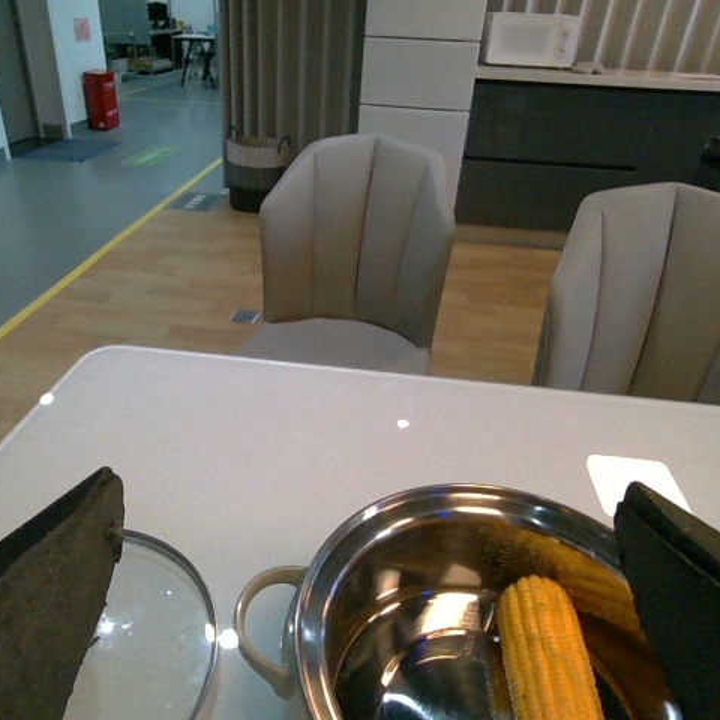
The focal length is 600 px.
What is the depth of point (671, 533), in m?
0.086
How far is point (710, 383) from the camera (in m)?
1.073
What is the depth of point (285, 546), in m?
0.543
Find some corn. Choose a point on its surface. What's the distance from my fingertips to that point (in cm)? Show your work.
Where the fingertips would meet: pixel (365, 495), depth ≈ 10.2 cm
Corn: pixel (542, 641), depth ≈ 36.7 cm
Ahead = object depth - fingertip depth = 36.7 - 10.2 = 26.5 cm
Right of the fingertips ≈ 13.3 cm
Down from the fingertips ≈ 14.6 cm
Total distance = √(ahead² + right² + down²) = √(26.5² + 13.3² + 14.6²) = 33.0 cm
